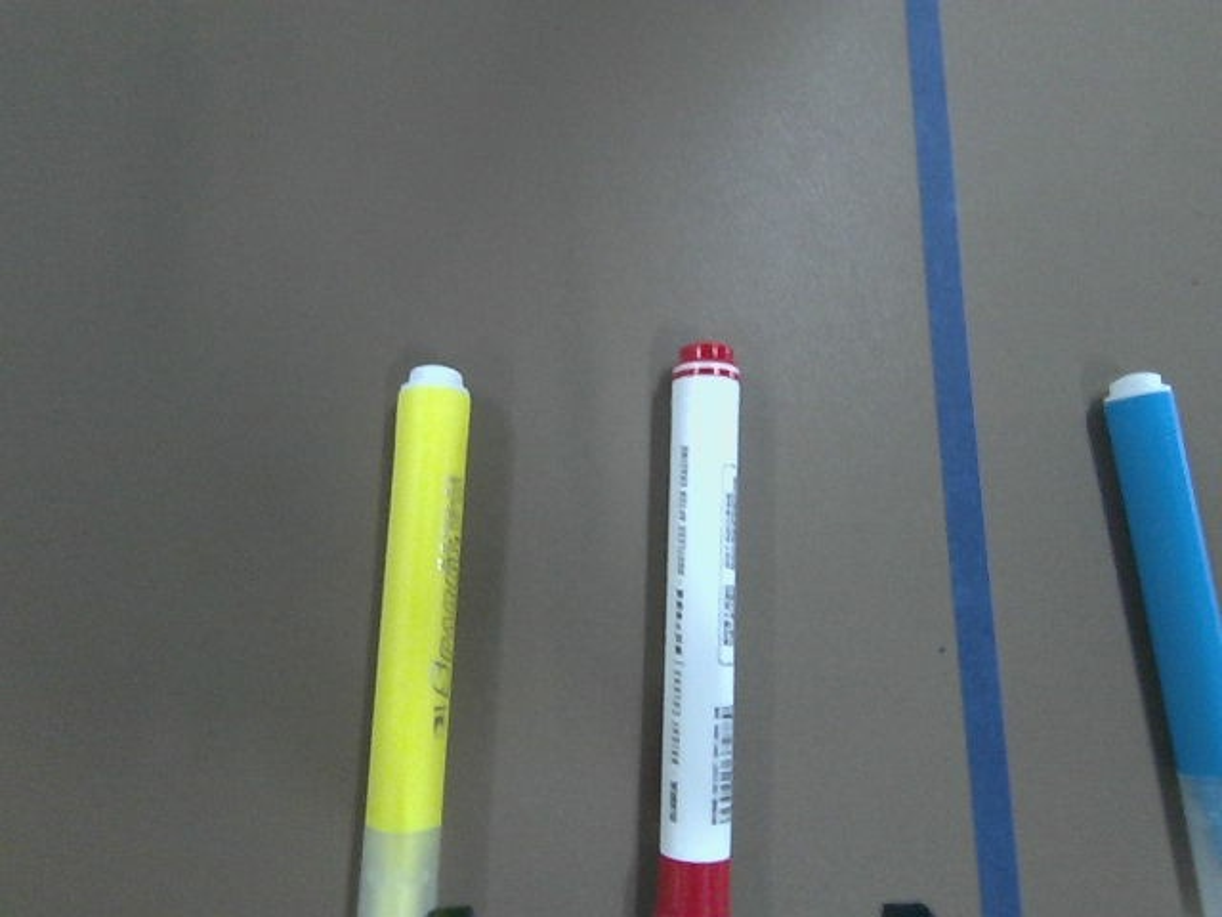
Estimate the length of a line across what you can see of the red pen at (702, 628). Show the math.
Actual size ≈ 1.4 cm
Edges: (665, 628), (734, 629)
Apparent size = √((734 - 665)² + (629 - 628)²) = 69 px
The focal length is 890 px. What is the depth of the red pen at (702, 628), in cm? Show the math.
Distance = focal length × actual size / apparent size = 890 × 1.4 / 69 = 18.1 cm
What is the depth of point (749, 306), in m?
0.209
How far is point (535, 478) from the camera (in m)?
0.196
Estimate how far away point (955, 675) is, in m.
0.202
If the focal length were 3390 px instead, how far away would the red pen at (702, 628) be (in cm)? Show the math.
Distance = focal length × actual size / apparent size = 3390 × 1.4 / 69 = 68.8 cm
